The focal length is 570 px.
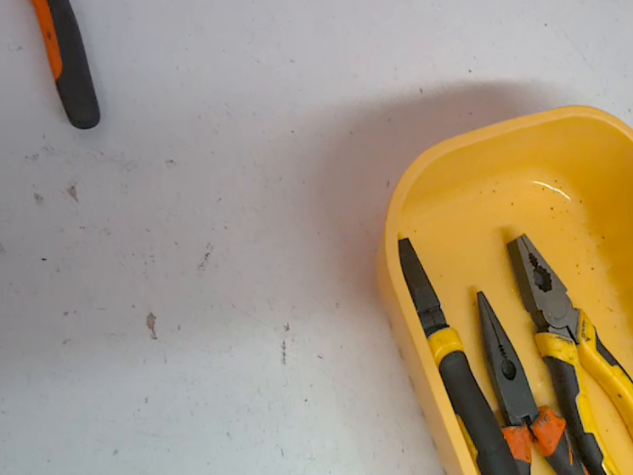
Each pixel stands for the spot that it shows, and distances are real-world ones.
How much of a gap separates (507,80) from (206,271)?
0.662 ft

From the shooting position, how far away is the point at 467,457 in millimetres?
221

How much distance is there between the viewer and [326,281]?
11.60 inches

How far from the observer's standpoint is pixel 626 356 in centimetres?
30.5

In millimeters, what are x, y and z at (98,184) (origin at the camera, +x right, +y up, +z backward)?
(-89, 21, -292)

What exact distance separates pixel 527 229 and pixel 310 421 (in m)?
0.156

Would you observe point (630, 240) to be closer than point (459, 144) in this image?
No

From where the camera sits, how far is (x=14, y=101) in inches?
11.66

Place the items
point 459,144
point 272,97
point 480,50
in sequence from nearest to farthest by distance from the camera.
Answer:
point 459,144 < point 272,97 < point 480,50

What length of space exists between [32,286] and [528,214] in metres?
0.239

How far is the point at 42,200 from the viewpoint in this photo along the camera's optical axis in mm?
287

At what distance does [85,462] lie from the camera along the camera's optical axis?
26.5 cm

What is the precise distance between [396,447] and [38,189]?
0.190m

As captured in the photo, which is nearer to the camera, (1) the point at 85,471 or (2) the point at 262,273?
(1) the point at 85,471

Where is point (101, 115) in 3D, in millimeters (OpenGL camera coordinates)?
(-90, 51, -300)

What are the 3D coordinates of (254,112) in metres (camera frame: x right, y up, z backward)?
(-0.026, 0.058, -0.309)

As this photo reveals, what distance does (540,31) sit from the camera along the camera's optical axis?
35.1 centimetres

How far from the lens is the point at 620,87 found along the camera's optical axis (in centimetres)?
35.3

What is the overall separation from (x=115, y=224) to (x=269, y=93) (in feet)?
0.304

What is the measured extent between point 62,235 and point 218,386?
88mm

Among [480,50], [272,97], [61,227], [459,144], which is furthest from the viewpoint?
[480,50]

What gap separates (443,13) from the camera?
0.342 metres

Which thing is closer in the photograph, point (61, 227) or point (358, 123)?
point (61, 227)
